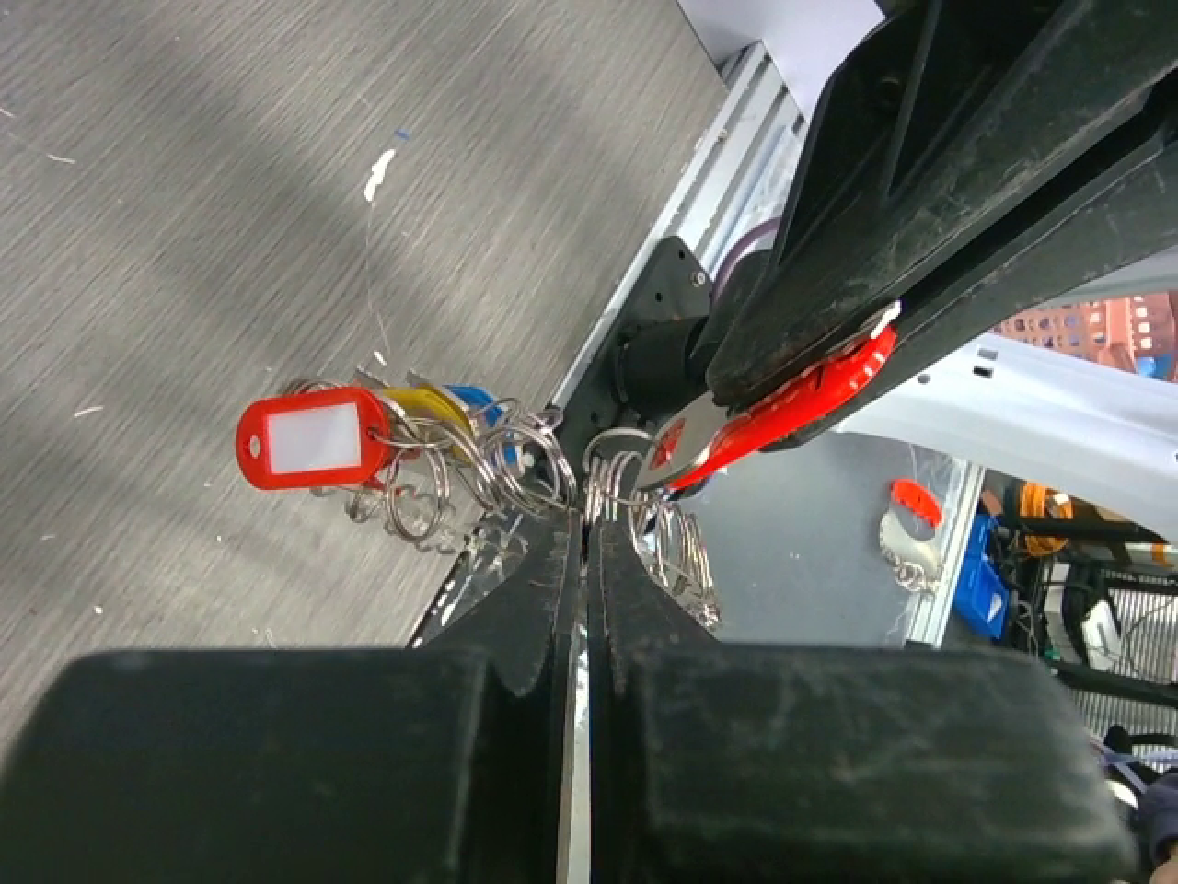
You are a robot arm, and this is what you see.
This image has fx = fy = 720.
width (the red-tagged key at (x=304, y=441)) (m) ... 0.022
